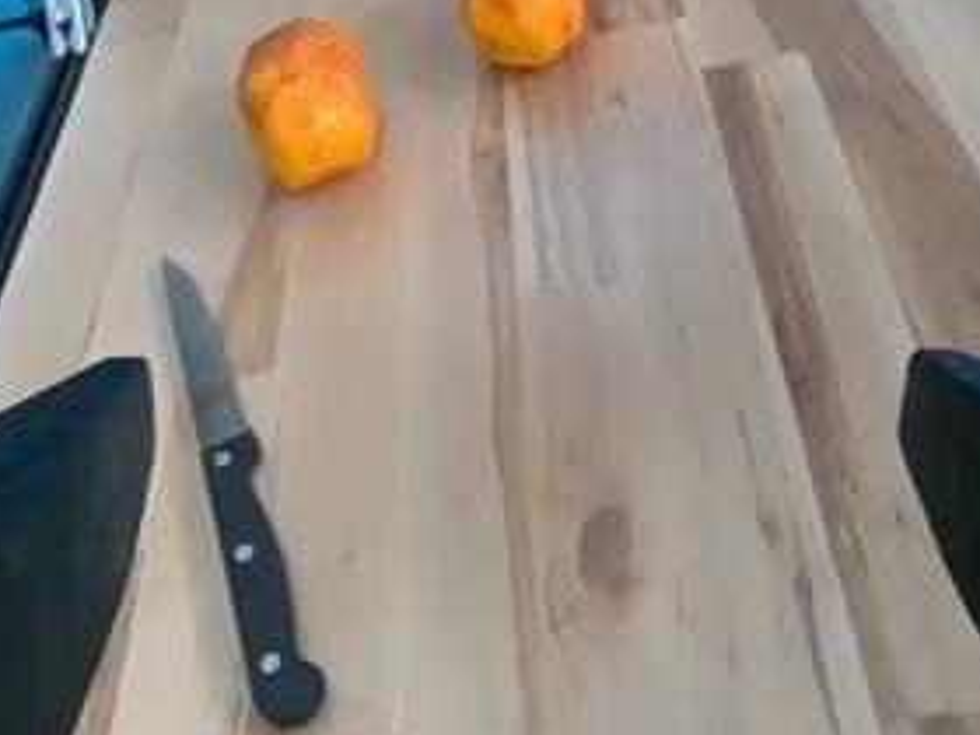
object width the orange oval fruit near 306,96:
5.3 centimeters
